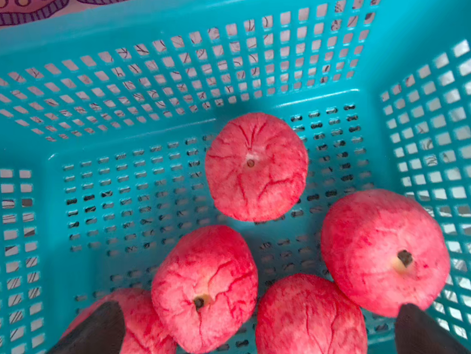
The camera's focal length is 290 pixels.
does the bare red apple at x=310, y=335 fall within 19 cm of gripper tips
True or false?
true
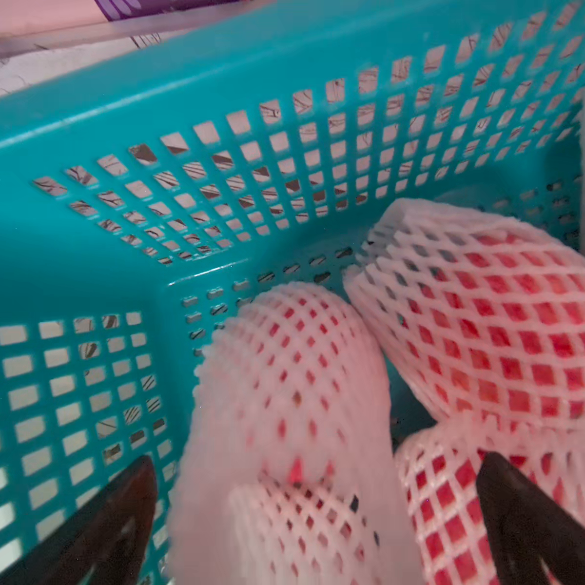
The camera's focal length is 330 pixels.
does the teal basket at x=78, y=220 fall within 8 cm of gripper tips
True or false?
false
